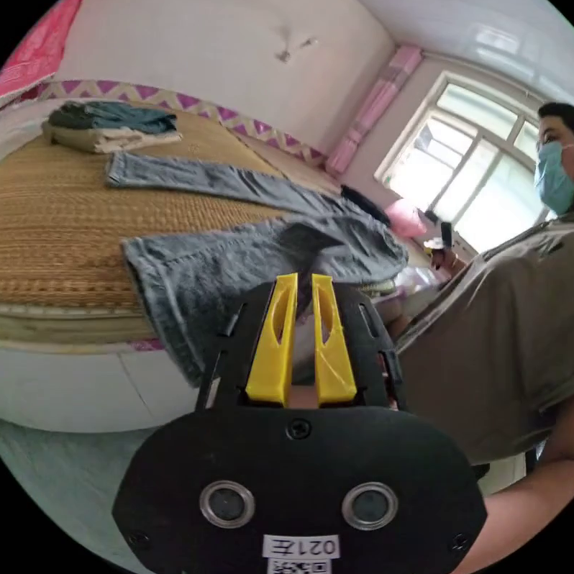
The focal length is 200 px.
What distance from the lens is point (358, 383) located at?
0.209ft

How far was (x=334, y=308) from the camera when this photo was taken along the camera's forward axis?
0.09 meters

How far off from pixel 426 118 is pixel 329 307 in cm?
257.8

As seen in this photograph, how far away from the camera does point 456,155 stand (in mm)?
1222

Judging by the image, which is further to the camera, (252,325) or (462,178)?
(462,178)

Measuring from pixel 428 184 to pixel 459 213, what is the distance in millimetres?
433

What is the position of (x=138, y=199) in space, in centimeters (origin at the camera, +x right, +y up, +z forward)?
(-21.0, 11.5, 22.3)

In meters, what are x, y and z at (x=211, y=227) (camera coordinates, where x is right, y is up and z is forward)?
(-0.102, 0.077, 0.253)

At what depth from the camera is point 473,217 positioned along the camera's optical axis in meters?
1.22

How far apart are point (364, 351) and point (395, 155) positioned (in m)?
2.37

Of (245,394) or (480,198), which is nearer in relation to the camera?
(245,394)

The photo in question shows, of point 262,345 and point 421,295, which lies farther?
point 421,295

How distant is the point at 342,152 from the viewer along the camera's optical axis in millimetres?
1892

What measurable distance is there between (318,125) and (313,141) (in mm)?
196

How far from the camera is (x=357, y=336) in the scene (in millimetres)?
80

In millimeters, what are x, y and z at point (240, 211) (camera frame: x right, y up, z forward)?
(-82, 129, 329)

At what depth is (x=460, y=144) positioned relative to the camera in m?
1.16

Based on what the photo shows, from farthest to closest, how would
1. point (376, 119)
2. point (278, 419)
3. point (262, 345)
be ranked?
point (376, 119)
point (262, 345)
point (278, 419)

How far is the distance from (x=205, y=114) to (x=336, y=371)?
206.1cm

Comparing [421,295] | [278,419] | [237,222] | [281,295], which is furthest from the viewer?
[421,295]

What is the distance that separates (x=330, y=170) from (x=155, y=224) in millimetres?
2403

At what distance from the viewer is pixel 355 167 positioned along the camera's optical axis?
192.9 cm

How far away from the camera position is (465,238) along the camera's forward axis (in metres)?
1.30
